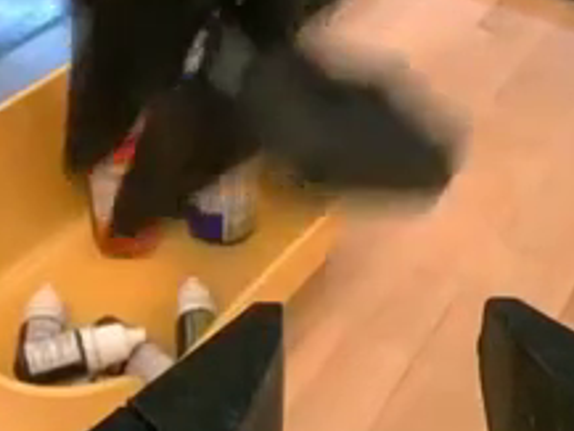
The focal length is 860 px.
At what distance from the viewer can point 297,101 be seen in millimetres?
202

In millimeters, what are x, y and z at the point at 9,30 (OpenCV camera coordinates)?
(-719, -481, 2222)

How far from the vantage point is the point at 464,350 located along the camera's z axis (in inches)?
15.11

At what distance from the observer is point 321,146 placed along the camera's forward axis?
194 millimetres

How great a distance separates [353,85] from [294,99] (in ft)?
0.05

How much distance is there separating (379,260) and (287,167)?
0.755ft

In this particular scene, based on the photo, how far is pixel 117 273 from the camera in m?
0.41

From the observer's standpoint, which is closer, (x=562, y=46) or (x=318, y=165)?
(x=318, y=165)

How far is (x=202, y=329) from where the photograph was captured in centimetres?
37.1

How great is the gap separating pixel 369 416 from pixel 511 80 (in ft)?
0.91

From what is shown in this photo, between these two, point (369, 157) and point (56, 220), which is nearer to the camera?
point (369, 157)

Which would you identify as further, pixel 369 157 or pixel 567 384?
pixel 369 157

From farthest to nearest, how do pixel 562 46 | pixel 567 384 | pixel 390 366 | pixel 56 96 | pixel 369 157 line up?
1. pixel 562 46
2. pixel 56 96
3. pixel 390 366
4. pixel 369 157
5. pixel 567 384

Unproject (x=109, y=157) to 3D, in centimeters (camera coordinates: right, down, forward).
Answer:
(-5.9, -2.0, 28.9)

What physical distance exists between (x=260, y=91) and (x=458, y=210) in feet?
0.87

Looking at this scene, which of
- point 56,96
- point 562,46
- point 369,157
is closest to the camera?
point 369,157

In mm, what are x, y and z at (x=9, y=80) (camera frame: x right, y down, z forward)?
(-663, -324, 2055)

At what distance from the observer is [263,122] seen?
0.21m

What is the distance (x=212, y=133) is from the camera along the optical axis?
0.23 m

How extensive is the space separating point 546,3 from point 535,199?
8.90 inches

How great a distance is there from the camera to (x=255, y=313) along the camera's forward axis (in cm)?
10.0

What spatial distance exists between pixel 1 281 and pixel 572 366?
0.36 m

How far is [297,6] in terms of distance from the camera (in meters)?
0.23
